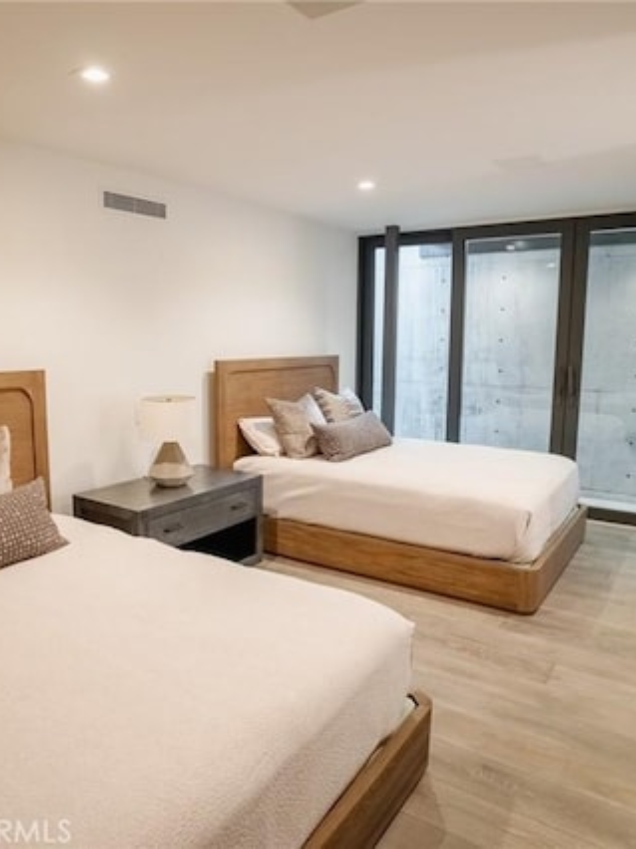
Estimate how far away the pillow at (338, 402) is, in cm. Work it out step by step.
Opposite edges: (317, 405), (362, 405)
Actual size ~ 33.7 cm
Size in the image = 362 - 317 = 45 px
Focal length ~ 610 px
Depth = focal length * actual size / size in the image = 610 * 33.7 / 45 = 456.8 cm
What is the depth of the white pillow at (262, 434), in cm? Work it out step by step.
Opposite edges: (238, 419), (281, 455)
Actual size ~ 39.4 cm
Size in the image = sqrt((281 - 238)**2 + (455 - 419)**2) = 56 px
Depth = focal length * actual size / size in the image = 610 * 39.4 / 56 = 429.2 cm
